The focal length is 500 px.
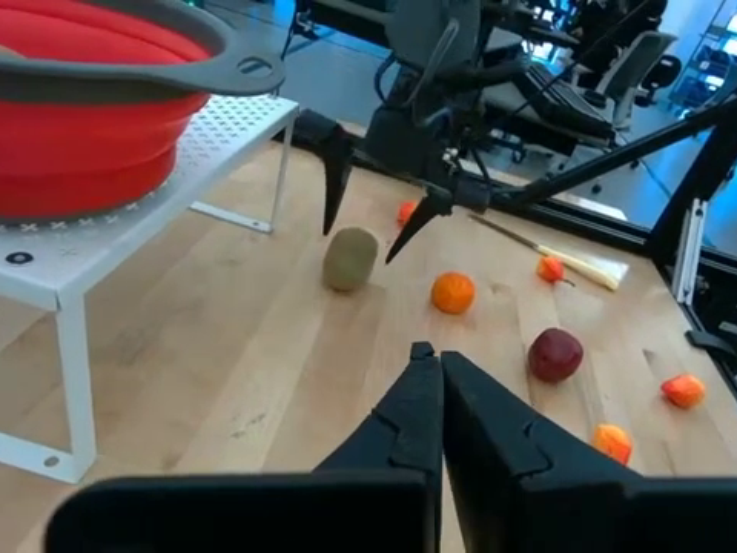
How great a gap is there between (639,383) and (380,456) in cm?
49.1

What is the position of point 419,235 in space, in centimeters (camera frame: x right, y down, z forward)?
(6.3, -5.0, 60.6)

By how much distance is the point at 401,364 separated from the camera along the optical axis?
1.352 ft

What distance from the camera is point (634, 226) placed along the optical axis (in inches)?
30.19

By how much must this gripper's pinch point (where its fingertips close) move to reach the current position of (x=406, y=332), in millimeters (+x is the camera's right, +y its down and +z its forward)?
(20, 30, 340)

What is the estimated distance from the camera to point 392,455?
62mm

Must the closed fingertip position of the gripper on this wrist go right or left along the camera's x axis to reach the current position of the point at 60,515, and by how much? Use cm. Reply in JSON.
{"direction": "left", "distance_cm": 3.8}

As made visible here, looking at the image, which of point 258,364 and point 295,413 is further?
point 258,364

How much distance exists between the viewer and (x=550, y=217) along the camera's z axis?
0.73 m

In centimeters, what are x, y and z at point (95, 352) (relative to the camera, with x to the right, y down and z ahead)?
(-18.7, 5.2, 34.8)

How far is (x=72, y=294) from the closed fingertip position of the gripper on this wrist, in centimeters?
16.9

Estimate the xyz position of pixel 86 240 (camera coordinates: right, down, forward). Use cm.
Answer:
(-12.4, -1.6, 22.4)

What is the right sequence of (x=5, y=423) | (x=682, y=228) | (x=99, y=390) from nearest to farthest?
1. (x=5, y=423)
2. (x=99, y=390)
3. (x=682, y=228)

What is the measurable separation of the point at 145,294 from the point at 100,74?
0.879 feet

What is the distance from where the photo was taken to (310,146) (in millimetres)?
732

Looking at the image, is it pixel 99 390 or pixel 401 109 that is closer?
pixel 99 390

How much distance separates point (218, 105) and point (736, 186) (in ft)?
18.52

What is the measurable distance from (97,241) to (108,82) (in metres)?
0.08

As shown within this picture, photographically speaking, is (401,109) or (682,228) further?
(682,228)

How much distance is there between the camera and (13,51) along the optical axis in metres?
0.29

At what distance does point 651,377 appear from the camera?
19.04 inches

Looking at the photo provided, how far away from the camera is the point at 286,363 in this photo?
38.3 centimetres

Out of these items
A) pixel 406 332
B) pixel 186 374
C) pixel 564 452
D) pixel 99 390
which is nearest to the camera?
pixel 564 452

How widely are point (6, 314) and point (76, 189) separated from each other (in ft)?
0.67

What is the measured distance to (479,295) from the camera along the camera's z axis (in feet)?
1.74

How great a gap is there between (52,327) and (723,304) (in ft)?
2.82

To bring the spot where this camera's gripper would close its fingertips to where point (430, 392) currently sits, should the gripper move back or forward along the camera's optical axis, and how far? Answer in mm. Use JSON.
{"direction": "back", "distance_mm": 26}
